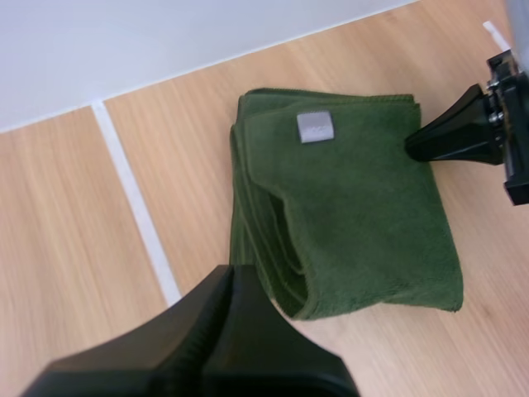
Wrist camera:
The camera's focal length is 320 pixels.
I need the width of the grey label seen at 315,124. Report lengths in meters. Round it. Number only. 0.03
